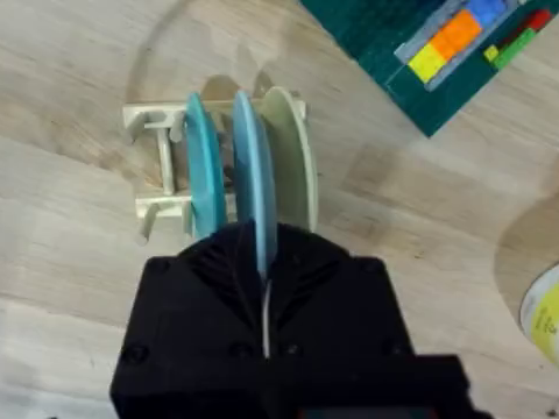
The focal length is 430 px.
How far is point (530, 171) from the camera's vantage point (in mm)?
361

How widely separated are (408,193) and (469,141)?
0.203ft

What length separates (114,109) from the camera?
0.295 m

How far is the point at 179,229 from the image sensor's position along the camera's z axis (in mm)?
337

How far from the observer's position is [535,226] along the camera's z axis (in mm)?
383

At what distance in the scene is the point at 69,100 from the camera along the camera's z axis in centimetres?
28.9

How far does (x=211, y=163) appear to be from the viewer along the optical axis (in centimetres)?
20.5

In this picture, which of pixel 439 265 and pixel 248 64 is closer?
pixel 248 64

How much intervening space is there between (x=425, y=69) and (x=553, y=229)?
0.235 m

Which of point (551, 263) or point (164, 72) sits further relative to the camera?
point (551, 263)

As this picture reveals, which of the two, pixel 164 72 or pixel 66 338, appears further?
pixel 66 338

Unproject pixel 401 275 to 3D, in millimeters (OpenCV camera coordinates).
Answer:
(108, 58, 385)

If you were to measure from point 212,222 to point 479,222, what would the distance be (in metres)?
0.258

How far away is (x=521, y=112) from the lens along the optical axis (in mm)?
339

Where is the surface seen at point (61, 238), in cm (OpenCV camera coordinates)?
(-17.1, 2.2, 32.7)

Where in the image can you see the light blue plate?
(254, 175)

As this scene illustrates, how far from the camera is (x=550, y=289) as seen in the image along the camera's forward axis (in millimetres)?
388

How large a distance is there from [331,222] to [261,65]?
0.137m
